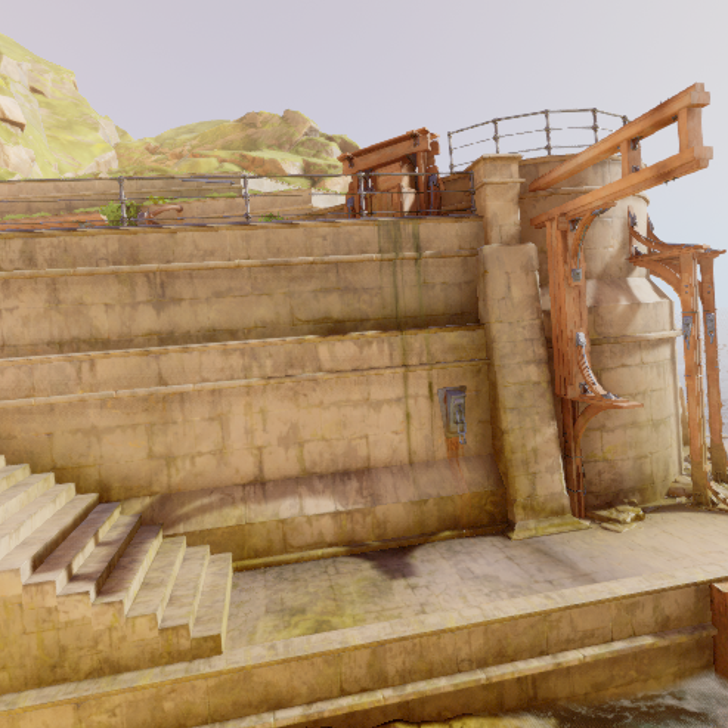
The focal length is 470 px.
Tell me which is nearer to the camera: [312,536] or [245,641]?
[245,641]

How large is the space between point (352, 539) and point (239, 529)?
76.9 inches

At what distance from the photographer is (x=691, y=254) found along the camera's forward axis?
920cm

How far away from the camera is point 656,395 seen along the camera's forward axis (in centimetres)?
992

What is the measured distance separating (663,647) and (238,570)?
20.8 feet

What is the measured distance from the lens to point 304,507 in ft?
27.2

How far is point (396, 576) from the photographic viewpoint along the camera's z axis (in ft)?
24.7

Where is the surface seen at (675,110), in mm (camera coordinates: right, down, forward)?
(4049, -3335, 6259)

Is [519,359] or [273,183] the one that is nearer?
[519,359]

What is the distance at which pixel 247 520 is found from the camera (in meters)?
8.04

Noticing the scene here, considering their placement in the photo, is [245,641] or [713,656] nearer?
[245,641]

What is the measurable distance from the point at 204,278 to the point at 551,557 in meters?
7.45

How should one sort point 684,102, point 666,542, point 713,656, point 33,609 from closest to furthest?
point 33,609 < point 684,102 < point 713,656 < point 666,542

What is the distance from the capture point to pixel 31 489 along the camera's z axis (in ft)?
22.7

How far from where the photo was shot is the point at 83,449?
7755 millimetres

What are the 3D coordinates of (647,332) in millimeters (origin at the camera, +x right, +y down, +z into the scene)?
(5632, -650, 9747)

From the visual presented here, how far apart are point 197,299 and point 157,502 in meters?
3.57

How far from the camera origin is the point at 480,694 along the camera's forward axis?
21.1 feet

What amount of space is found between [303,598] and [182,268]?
5669mm

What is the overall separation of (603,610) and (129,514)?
7.30 m

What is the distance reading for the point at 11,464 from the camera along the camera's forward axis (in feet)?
24.7

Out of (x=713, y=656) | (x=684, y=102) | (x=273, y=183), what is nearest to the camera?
(x=684, y=102)

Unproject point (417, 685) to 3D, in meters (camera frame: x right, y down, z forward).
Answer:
(0.64, 4.02, 6.16)
